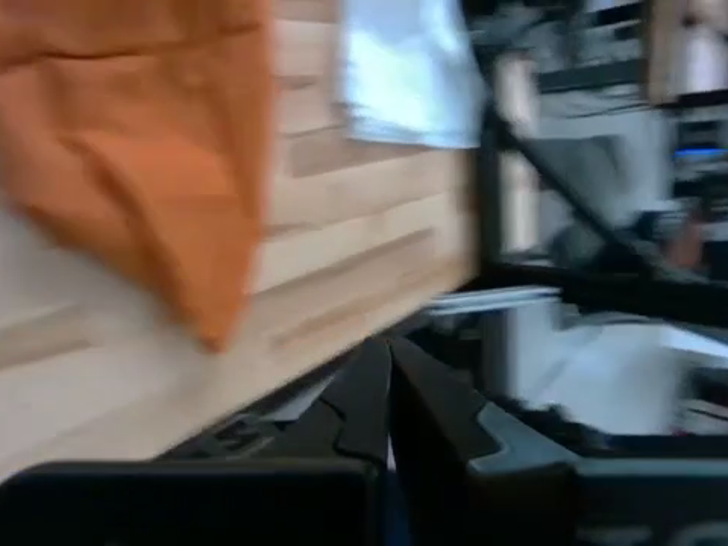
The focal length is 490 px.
Q1. Tell me if the spot at (329, 298) is nearer to the camera than 40 inches.
Options: Yes | No
A1. Yes

Q2. Distance between the spot at (505, 260) and the spot at (329, 298) please
Options: 6.6 inches | 12.8 inches
A2. 12.8 inches

Q3. Say whether the spot at (434, 316) sits closer to the lens than the spot at (228, 191) does.
Options: No | Yes
A3. No

Q4. What's the depth of the spot at (58, 58) in this frame?
Options: 10.9 inches | 32.1 inches | 55.1 inches | 18.7 inches
A4. 10.9 inches

Q5. Taking the spot at (313, 149) as the reference, how far behind it is the spot at (495, 325) in depth?
Options: 18.7 inches | 6.9 inches | 4.2 inches | 11.3 inches
A5. 11.3 inches

Q6. Is the separation between the spot at (505, 260) and the camera under 60 inches?
Options: Yes | No
A6. Yes

